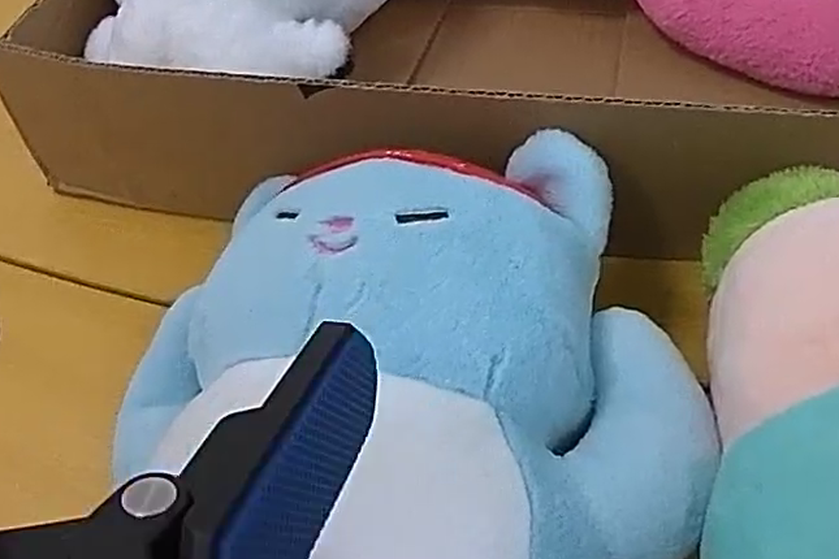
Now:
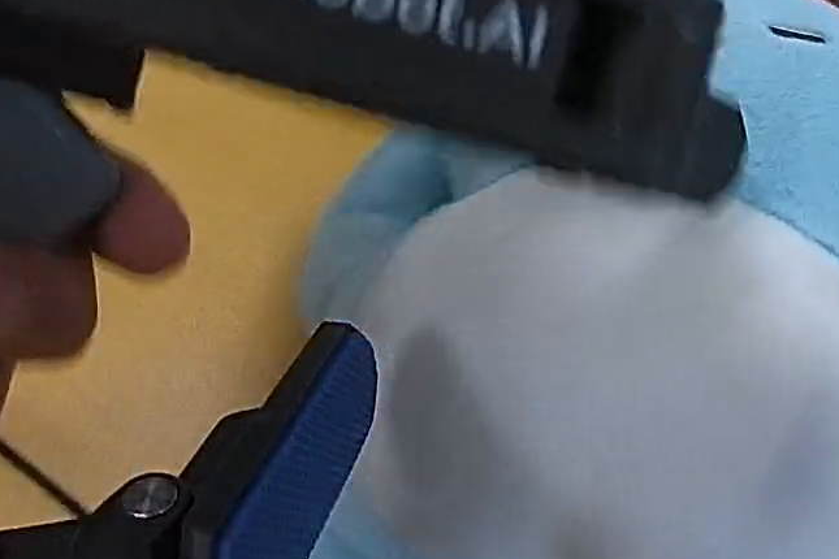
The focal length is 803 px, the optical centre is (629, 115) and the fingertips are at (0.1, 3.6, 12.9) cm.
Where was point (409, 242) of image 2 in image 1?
[174, 427]
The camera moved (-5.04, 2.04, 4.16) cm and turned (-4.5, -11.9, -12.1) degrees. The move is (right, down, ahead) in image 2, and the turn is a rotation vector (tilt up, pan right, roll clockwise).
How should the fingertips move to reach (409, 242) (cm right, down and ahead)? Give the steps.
Match in image 1: (174, 427)
Lens distortion: too large to triangulate
Depth by eye ≈ 15.4 cm
Right of the camera ≈ -4.4 cm
Down from the camera ≈ 2.5 cm
From the fingertips = (right, down, depth) - fingertips = (-4.4, 2.5, 15.4) - (0.1, 3.6, 12.9) = (-4.5, -1.1, 2.5) cm
Would the fingertips close on that exact spot? no
